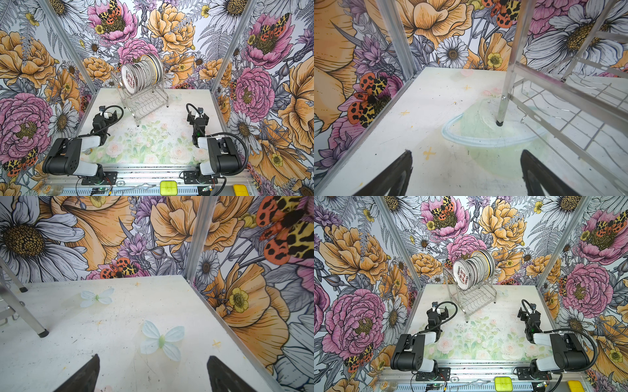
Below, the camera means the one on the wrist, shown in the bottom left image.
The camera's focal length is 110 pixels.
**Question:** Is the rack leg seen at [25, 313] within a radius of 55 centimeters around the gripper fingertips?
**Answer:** Yes.

